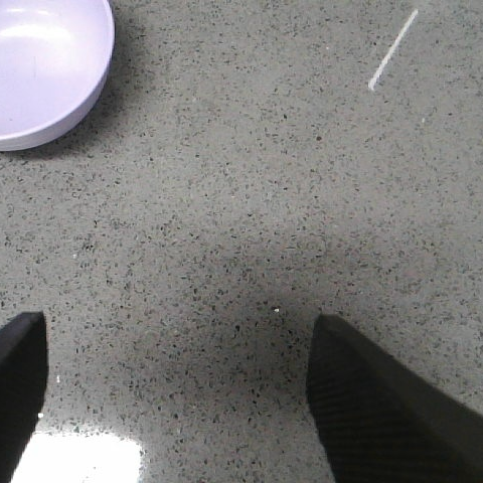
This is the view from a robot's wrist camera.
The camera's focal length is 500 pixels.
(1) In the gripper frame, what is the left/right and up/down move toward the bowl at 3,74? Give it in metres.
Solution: 0.115 metres left and 0.045 metres up.
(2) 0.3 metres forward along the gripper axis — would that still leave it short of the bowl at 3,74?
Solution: No.
